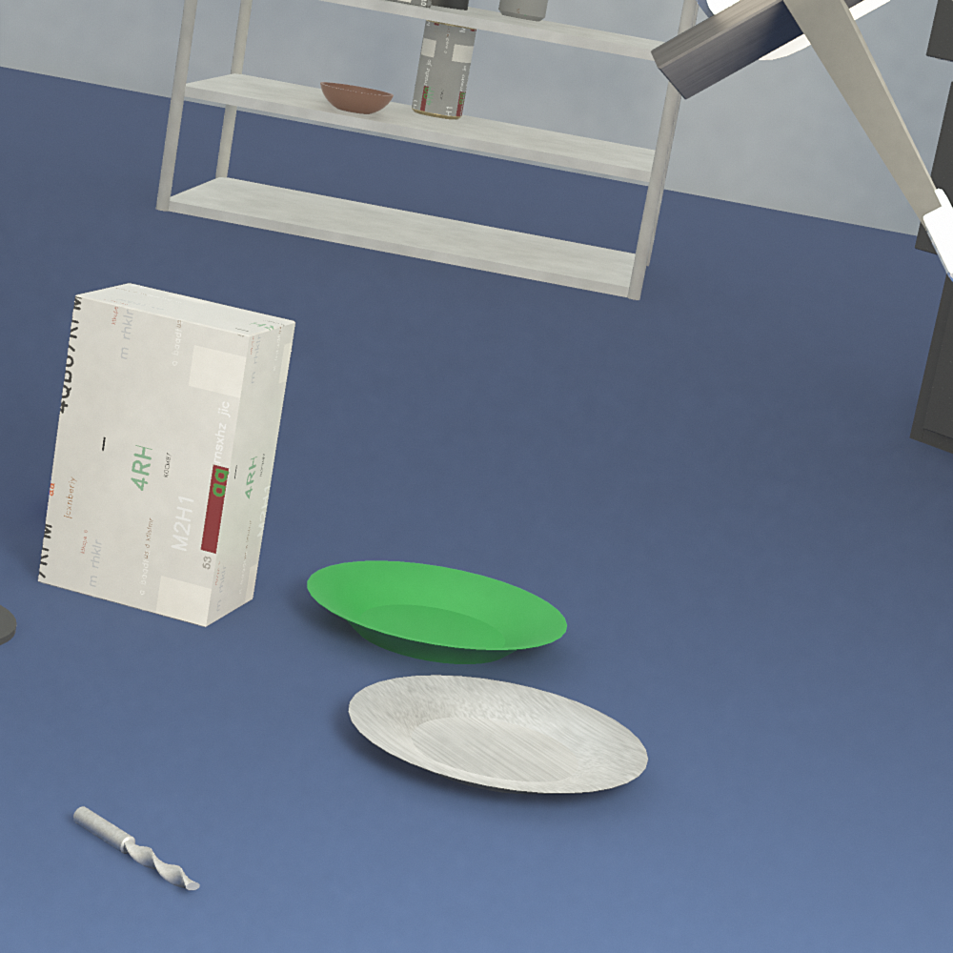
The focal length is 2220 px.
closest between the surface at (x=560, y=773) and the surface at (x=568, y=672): The surface at (x=560, y=773).
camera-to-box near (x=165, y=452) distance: 4.0 feet.
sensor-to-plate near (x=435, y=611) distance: 4.3 feet.
